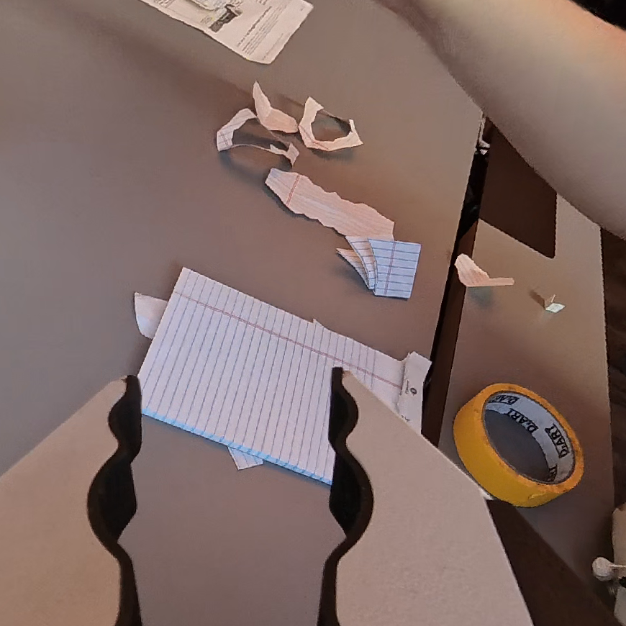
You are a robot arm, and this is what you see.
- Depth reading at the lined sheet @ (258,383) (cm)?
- about 39.5 cm
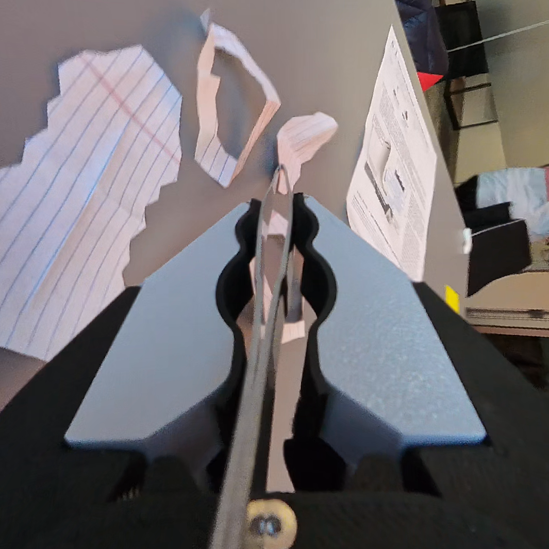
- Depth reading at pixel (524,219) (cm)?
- about 168.7 cm
